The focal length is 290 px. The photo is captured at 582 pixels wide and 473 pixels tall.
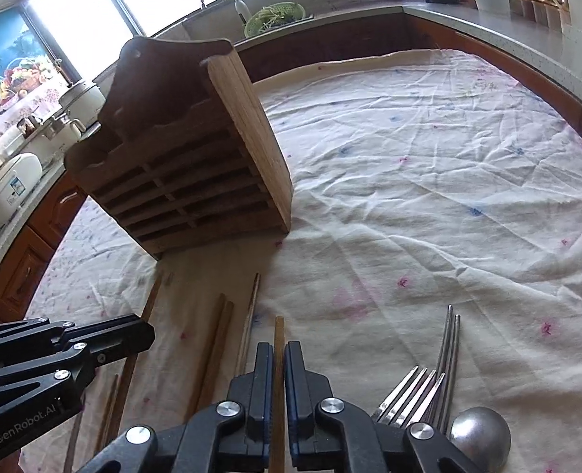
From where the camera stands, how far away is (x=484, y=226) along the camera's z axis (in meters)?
0.168

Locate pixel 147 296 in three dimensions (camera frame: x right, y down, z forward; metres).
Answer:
(-0.127, 0.051, 0.234)

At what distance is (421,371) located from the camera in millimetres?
127

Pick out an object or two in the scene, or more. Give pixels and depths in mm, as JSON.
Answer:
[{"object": "slatted wooden utensil holder", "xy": [193, 177], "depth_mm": 193}, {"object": "spoon", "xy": [479, 438], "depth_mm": 89}, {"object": "fork", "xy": [406, 390], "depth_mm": 123}]

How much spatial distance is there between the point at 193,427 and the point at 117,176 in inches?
7.58

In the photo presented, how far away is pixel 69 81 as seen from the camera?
1571mm

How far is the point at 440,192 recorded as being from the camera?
0.200 metres

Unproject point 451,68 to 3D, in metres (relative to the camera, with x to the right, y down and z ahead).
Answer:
(0.242, -0.262, 0.340)

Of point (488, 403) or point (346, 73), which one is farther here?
point (346, 73)

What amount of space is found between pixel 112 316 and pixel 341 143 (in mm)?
285

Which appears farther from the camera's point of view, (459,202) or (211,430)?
(459,202)

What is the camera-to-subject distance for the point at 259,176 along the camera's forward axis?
19.2 cm

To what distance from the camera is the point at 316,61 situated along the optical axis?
103.2 centimetres

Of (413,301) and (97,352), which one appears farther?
(413,301)

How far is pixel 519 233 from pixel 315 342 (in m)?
0.155

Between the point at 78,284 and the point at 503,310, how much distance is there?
432 millimetres

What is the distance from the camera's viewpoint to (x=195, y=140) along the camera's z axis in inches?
6.73

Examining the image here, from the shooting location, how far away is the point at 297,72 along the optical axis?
0.431 meters
